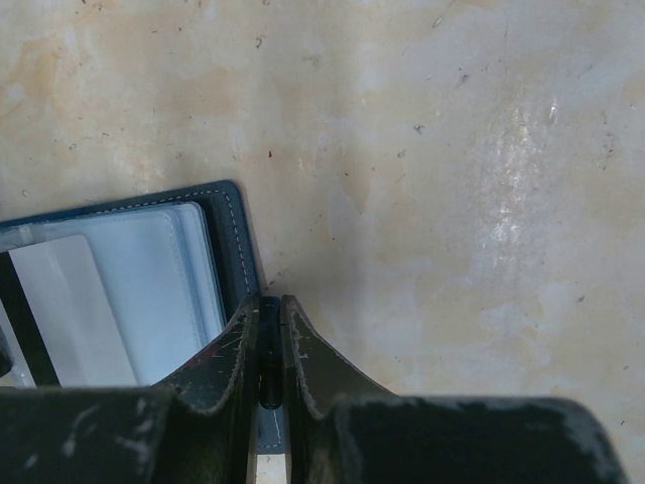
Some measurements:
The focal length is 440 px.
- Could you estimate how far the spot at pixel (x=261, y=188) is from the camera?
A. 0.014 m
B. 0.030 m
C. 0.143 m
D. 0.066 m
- C
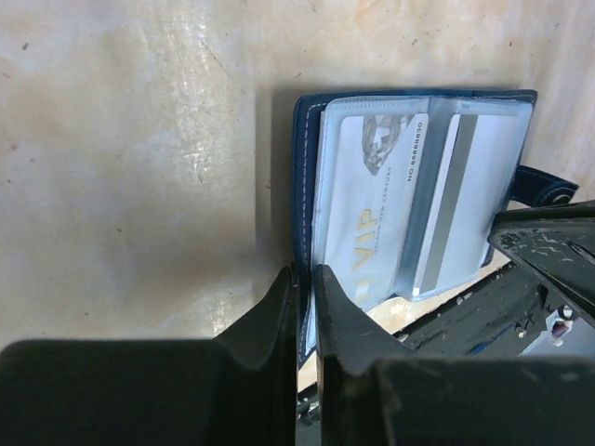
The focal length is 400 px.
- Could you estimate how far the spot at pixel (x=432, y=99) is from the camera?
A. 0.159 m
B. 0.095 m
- A
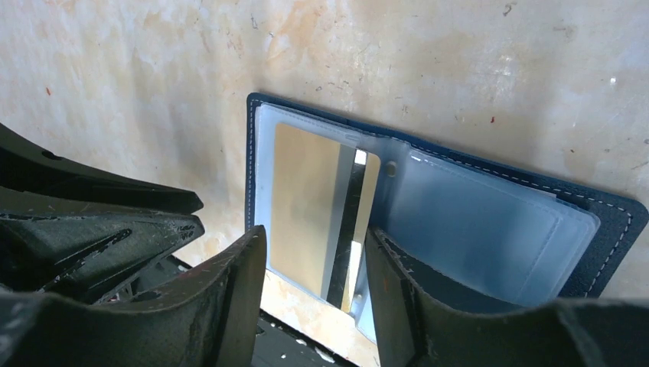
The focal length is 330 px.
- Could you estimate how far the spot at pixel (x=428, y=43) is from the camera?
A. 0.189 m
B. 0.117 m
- B
